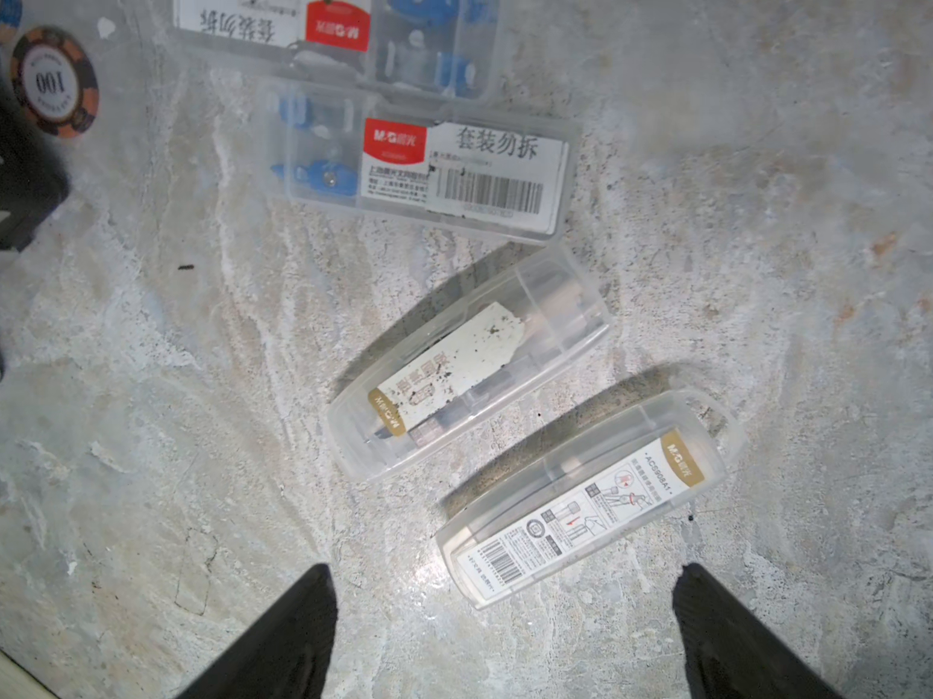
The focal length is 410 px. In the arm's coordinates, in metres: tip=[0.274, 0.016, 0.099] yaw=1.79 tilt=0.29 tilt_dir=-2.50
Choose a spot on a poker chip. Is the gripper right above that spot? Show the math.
Poker chip: at (55, 81)
Spot straight below the gripper: (523, 429)
Gap right in the picture ≈ -0.208 m
Gap up in the picture ≈ 0.143 m
Picture right, in the arm's axes = (cos(yaw), sin(yaw)) = (cos(1.79), sin(1.79)) = (-0.217, 0.976)
Picture up, in the arm's axes = (-sin(yaw), cos(yaw)) = (-0.976, -0.217)
Move = gap right · picture right + gap up · picture up = -0.208 · (-0.217, 0.976) + 0.143 · (-0.976, -0.217) = (-0.094, -0.234) m
New position = tip + move = (0.274, 0.016) + (-0.094, -0.234) = (0.180, -0.218) m
Distance to move = √((-0.094)² + (-0.234)²) = 0.252 m
Lined up (within 0.02 m)? 0.252 ≥ 0.02, so no
